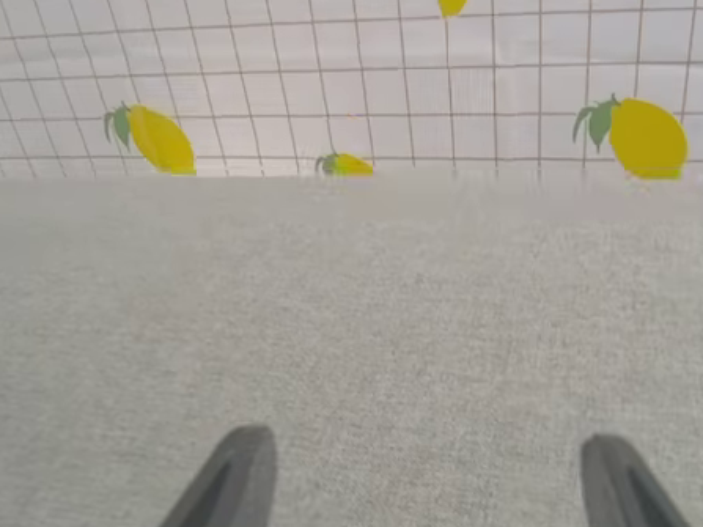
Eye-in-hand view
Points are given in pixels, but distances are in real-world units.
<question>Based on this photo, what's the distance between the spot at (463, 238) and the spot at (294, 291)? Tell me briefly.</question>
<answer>roughly 0.075 metres</answer>
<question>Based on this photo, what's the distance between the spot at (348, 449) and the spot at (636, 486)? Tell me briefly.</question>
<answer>roughly 0.129 metres</answer>
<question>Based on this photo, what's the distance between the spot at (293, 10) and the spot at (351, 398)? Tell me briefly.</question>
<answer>roughly 0.739 metres</answer>
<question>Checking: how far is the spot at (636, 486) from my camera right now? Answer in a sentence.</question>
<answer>That's 0.091 metres.</answer>
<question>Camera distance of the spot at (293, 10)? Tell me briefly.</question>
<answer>0.899 metres from the camera.</answer>
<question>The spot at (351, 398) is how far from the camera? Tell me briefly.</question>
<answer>Maybe 0.232 metres.</answer>
